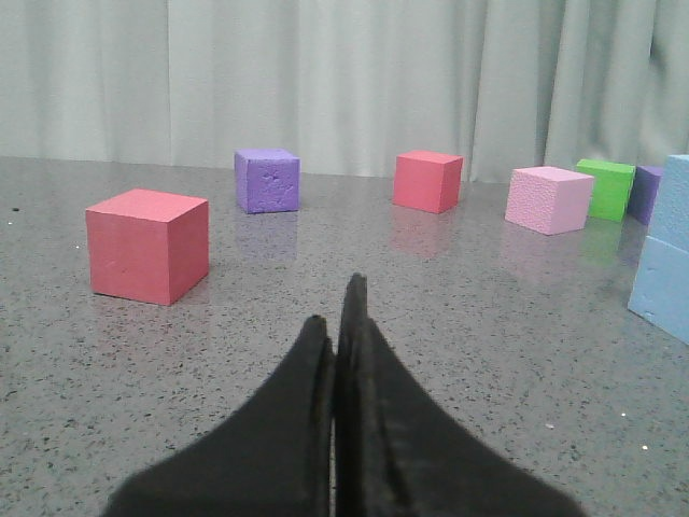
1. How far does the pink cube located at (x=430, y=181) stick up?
It's 6.0 cm tall.
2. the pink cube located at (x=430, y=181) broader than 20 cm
No
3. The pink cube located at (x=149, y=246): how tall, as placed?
Its top is 6.2 cm up.
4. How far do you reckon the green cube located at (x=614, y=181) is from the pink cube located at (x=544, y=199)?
It comes to 12.4 cm.
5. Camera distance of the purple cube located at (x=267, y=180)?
About 57.1 cm from the camera.
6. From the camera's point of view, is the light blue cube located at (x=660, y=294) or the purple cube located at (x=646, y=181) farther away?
The purple cube sits farther back.
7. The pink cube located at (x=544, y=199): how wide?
It's about 8.6 cm across.
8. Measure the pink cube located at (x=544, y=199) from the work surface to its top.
I'd say 5.9 cm.
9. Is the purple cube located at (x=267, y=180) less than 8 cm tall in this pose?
Yes
